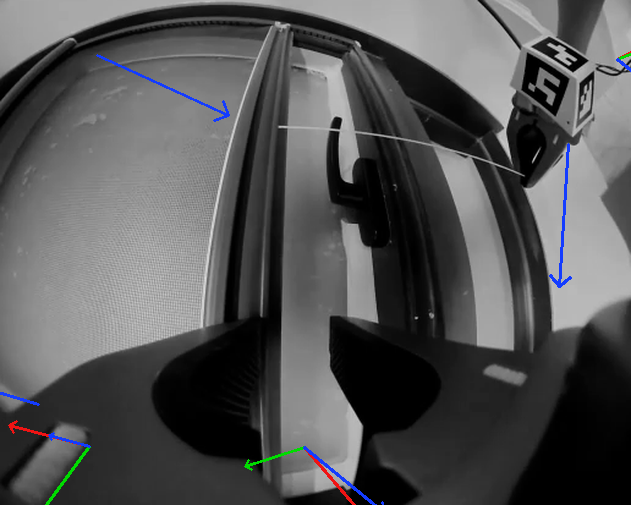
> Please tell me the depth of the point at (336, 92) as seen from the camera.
30.4 cm
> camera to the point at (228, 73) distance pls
24.5 cm
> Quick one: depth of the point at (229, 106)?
22.8 cm
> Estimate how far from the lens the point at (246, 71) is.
25.9 cm
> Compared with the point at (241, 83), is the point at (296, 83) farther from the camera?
yes
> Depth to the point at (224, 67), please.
24.8 cm
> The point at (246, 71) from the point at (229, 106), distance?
13.9 cm
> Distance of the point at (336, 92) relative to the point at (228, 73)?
23.2 cm
